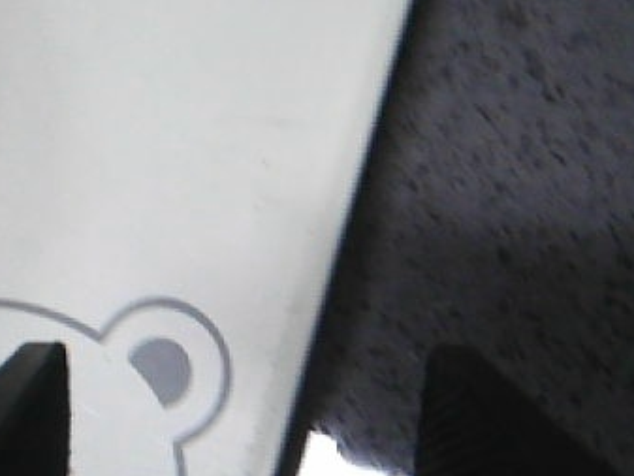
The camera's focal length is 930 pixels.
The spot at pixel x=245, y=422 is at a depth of 21.3 centimetres.
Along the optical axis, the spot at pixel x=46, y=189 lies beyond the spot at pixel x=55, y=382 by 12.2 centimetres.
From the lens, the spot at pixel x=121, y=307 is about 22.3 centimetres away.
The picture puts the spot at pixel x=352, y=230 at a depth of 20.9 centimetres.
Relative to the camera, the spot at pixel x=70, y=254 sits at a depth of 22.7 centimetres.
